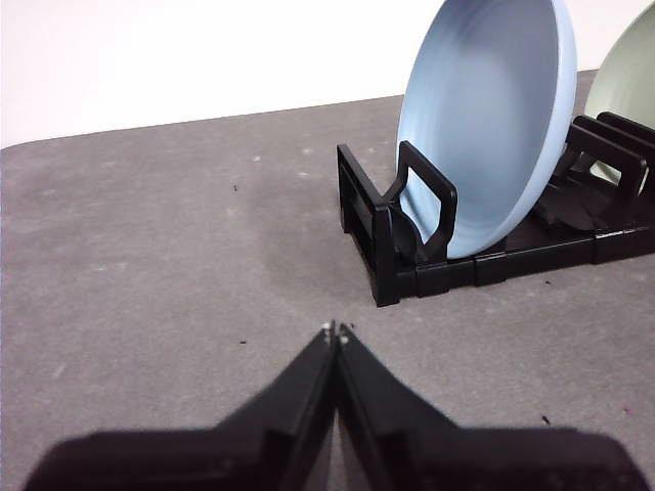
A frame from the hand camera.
(1) Tell me: the spot at (143, 382) or the spot at (619, 122), which is nearer the camera?
Solution: the spot at (143, 382)
(2) How far away from the viewer does the spot at (44, 400) sit? I need it in inches.
Solution: 11 inches
(3) Guess how far the spot at (130, 241) is from the lens. I need it in inches.
Solution: 17 inches
(4) Along the viewing direction, how far away is the spot at (23, 250)? I need it in inches.
Solution: 17 inches
(5) How much more distant from the viewpoint is the spot at (77, 147) than the spot at (401, 431)? I need it in inches.
Solution: 24 inches
